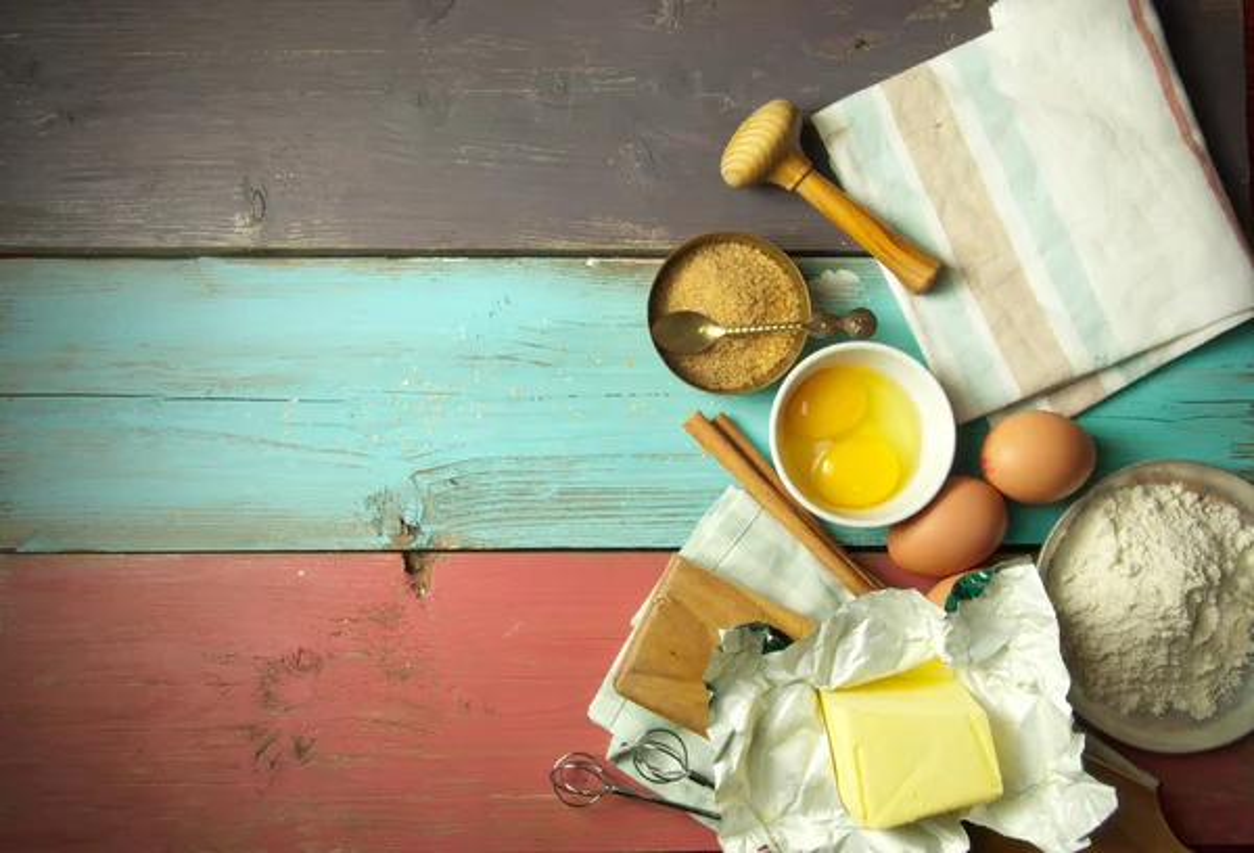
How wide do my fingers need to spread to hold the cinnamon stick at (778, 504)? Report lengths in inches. 0.4 inches.
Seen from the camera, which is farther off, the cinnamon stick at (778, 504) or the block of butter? The cinnamon stick.
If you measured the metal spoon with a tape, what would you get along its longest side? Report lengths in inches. 4.3 inches.
